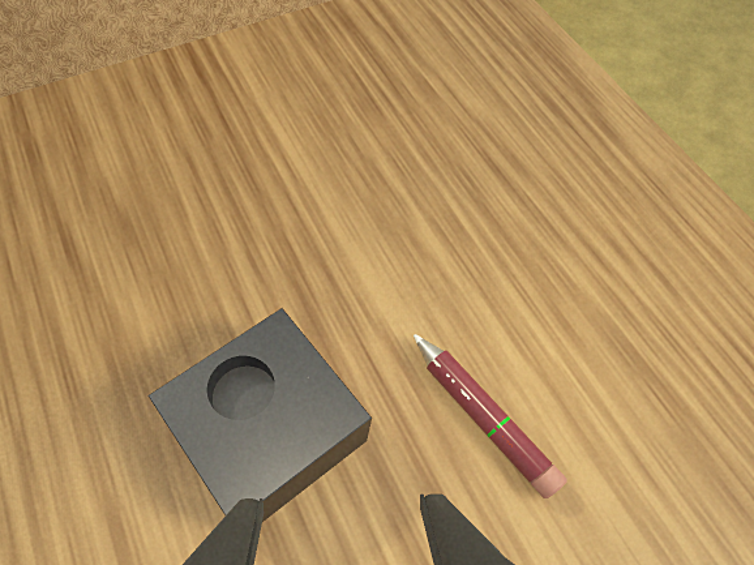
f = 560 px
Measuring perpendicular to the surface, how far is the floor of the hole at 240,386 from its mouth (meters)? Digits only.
0.014
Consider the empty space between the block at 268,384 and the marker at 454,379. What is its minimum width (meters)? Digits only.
0.051
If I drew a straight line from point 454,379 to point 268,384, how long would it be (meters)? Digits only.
0.100
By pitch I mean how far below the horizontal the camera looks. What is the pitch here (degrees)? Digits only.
59
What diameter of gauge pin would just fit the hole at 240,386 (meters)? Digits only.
0.033
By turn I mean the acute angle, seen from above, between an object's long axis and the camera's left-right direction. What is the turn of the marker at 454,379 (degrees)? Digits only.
50
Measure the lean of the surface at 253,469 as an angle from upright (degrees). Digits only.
90
